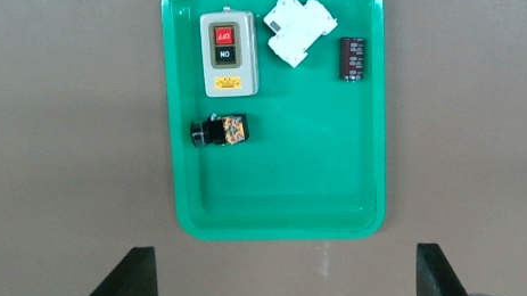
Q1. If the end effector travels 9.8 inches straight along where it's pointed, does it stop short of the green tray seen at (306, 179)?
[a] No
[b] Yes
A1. [b]

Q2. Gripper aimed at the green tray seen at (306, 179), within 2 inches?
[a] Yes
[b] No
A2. [b]

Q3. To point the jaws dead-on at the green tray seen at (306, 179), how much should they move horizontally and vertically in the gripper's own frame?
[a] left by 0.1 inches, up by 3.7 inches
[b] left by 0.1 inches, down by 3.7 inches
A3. [b]

